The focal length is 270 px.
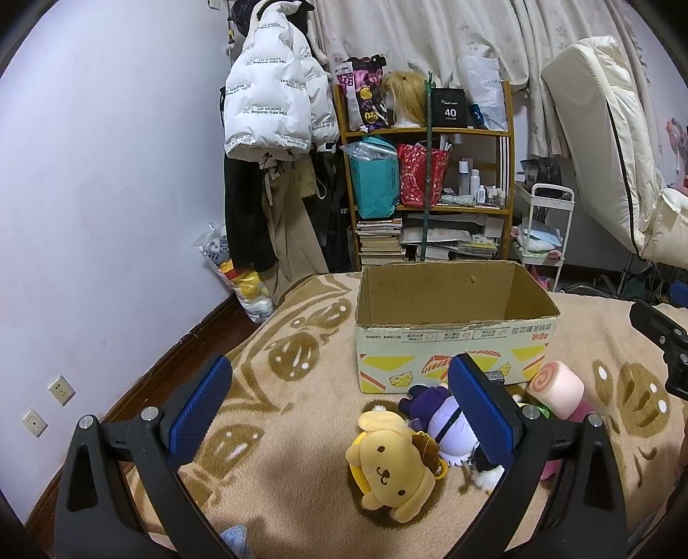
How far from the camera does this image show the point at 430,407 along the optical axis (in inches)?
9.71

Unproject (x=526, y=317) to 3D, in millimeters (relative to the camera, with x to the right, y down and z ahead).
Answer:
(266, 53, 310)

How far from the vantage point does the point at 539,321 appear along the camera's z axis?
22.5 cm

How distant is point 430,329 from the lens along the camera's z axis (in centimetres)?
24.7

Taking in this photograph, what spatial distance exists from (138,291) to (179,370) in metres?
0.40

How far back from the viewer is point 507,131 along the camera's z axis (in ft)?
2.43

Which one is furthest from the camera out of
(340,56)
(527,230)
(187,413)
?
(340,56)

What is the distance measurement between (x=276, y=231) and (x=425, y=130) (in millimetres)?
728

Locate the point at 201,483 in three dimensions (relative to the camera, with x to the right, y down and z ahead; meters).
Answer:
(-0.163, 0.238, 0.211)

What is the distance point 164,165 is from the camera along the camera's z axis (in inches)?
32.54

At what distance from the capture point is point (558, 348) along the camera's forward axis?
1.014ft

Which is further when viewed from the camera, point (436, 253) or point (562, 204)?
point (436, 253)

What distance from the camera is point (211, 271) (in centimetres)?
114.4

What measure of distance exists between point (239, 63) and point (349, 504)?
1083 mm

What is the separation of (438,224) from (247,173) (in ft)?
2.67

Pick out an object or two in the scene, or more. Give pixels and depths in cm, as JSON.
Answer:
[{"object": "open cardboard box", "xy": [451, 327], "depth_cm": 24.3}, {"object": "beige blanket", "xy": [301, 386], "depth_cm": 35.2}, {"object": "white puffer jacket", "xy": [275, 85], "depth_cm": 63.7}, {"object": "purple-and-white plush", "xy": [442, 419], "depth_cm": 22.8}, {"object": "yellow dog plush", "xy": [393, 468], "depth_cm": 18.2}]

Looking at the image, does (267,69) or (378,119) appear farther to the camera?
(378,119)

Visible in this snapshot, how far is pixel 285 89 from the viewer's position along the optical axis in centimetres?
65.6
